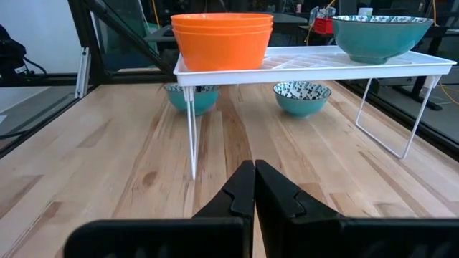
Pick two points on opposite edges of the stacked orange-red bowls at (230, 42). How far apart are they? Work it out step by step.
Physical size ≈ 11.2 cm
Endpoints: (176, 42), (268, 42)
Size in the image = 268 - 176 = 92 px
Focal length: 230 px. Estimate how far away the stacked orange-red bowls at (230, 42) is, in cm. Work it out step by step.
Depth = focal length · physical size / size in the image = 230 · 11.2 / 92 = 28.0 cm
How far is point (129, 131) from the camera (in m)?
0.45
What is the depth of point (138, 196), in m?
0.30
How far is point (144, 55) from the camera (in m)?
0.69
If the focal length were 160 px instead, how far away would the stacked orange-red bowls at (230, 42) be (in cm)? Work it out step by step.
Depth = focal length · physical size / size in the image = 160 · 11.2 / 92 = 19.5 cm
